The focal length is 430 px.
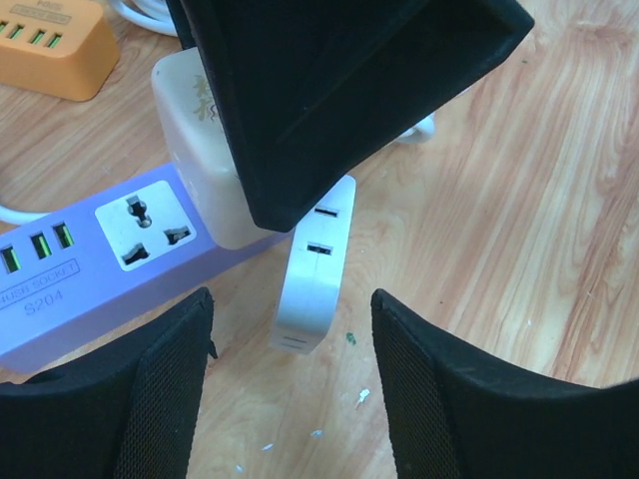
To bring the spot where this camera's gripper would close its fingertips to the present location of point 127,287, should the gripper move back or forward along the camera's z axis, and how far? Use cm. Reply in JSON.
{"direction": "forward", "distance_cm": 1.9}

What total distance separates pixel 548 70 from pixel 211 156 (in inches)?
10.76

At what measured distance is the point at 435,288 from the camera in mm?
218

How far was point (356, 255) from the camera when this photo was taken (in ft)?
0.725

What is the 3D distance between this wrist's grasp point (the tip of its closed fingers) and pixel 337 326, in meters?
0.061

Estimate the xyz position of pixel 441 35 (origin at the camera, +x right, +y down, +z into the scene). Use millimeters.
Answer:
(24, -41, 88)

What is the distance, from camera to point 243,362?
189 millimetres

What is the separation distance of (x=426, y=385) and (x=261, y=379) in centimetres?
11.5

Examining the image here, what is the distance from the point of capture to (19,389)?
2.27 inches

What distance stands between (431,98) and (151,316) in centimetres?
15.6

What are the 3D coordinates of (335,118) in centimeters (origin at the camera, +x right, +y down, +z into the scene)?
(0.4, -2.8, 9.9)

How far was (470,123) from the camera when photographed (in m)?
0.273

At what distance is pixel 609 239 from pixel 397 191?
0.119m

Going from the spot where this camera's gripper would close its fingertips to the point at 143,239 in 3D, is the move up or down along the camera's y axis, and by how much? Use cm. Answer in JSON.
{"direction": "up", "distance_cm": 2.0}

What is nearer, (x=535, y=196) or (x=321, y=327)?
(x=321, y=327)

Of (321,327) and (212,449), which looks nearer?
(321,327)

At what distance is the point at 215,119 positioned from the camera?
5.34 inches

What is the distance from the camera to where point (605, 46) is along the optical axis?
32.4cm

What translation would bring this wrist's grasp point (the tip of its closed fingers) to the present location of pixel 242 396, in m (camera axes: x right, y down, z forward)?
(-0.023, 0.048, 0.034)

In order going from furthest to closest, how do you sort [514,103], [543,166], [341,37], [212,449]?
[514,103], [543,166], [212,449], [341,37]

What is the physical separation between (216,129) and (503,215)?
0.572 ft

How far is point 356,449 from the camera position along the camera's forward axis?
0.180 meters

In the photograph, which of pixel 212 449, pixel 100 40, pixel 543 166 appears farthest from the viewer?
pixel 543 166

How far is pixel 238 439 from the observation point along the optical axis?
17.5cm

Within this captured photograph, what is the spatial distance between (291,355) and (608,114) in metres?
0.261

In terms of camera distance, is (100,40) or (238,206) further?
(100,40)

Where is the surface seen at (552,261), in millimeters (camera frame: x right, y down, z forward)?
(122, 12, 234)
